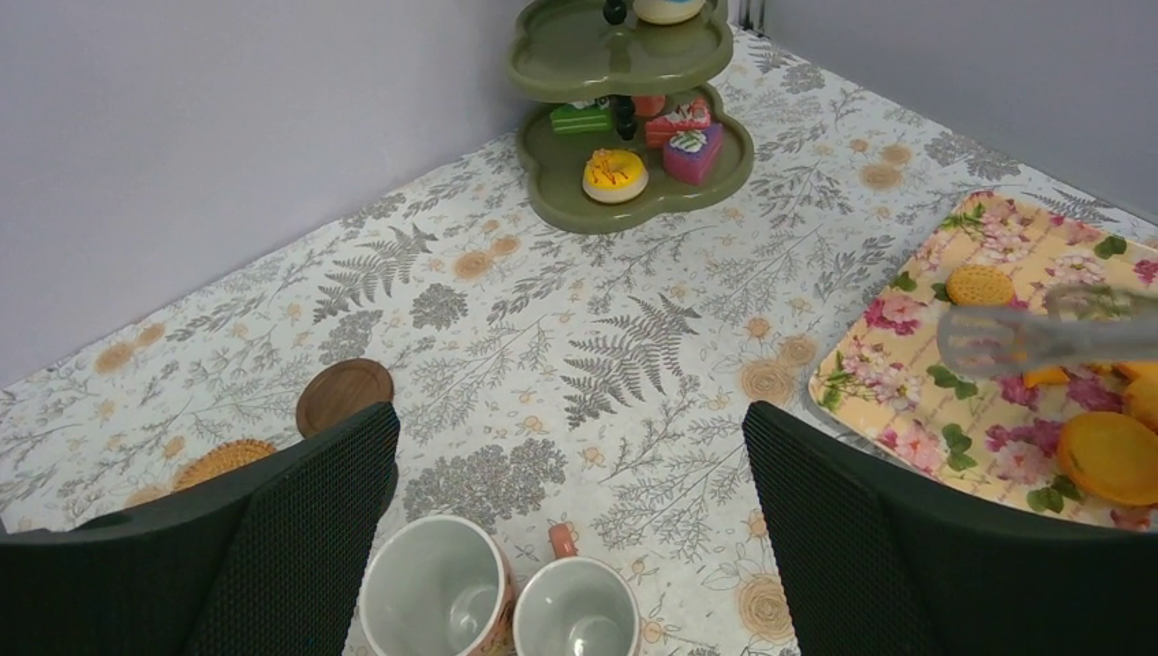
the yellow donut at x=613, y=171_width = 6.7cm
real distance the flowered tray at x=971, y=429 to the yellow donut at x=613, y=171 = 39.4cm
farther object (the flowered tray at x=971, y=429 | the yellow donut at x=613, y=171) = The yellow donut
